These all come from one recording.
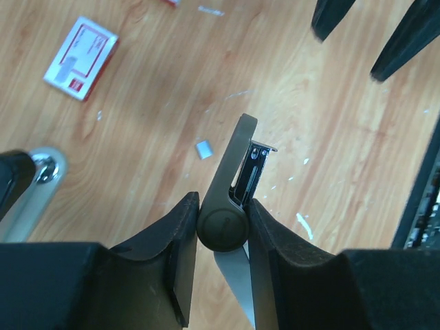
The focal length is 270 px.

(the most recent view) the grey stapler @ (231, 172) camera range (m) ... 0.12
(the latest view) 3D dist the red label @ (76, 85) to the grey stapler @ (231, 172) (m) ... 0.20
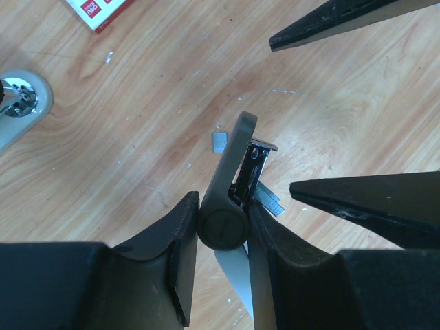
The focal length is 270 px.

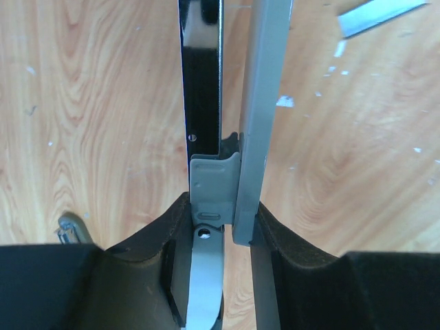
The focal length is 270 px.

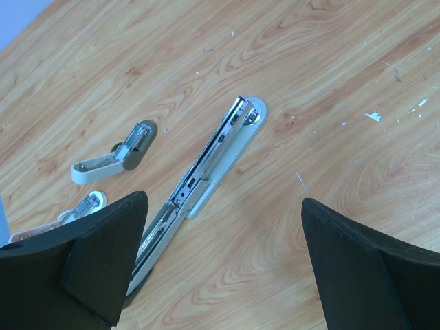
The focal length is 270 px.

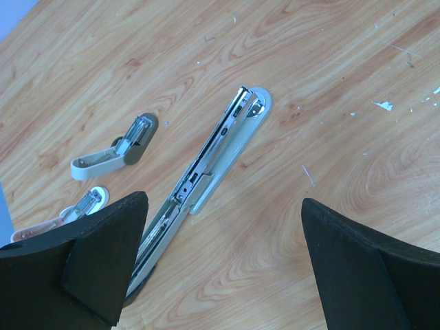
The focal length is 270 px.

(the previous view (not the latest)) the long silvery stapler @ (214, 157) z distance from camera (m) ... 0.28
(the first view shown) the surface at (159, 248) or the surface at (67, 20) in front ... surface at (159, 248)
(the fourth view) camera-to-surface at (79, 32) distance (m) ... 0.42
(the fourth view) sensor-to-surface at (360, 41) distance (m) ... 0.28
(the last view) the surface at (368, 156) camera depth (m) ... 0.24
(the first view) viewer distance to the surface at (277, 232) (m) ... 0.09
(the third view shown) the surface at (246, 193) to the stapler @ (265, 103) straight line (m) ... 0.04
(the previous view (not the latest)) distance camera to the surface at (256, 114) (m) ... 0.29
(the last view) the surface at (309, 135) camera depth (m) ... 0.26
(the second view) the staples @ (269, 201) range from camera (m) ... 0.13
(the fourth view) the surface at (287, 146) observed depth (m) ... 0.28
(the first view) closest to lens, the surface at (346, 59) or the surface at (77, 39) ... surface at (77, 39)
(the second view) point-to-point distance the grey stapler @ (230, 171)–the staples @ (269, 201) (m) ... 0.03
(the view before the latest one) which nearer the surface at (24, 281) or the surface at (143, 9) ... surface at (24, 281)
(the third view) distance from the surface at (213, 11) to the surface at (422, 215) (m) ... 0.19
